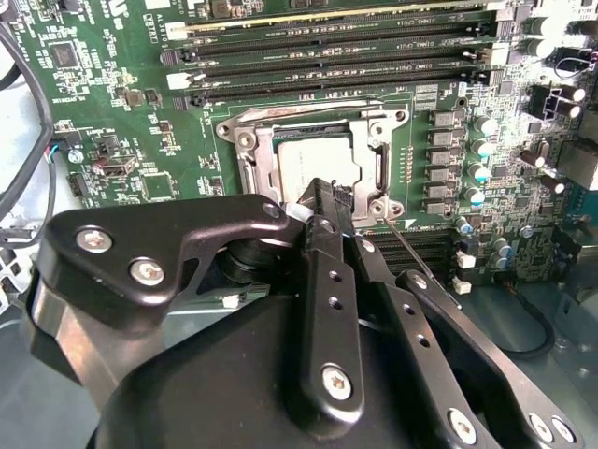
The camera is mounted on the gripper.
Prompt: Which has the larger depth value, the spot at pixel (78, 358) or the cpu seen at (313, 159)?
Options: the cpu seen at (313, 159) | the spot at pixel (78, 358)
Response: the cpu seen at (313, 159)

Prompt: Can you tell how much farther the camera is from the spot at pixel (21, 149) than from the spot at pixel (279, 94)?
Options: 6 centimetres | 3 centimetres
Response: 3 centimetres

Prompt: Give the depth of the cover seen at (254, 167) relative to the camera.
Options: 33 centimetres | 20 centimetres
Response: 20 centimetres

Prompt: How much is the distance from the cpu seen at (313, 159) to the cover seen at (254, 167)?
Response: 3 centimetres

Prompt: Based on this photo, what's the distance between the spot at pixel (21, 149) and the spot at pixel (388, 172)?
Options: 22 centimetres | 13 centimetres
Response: 22 centimetres

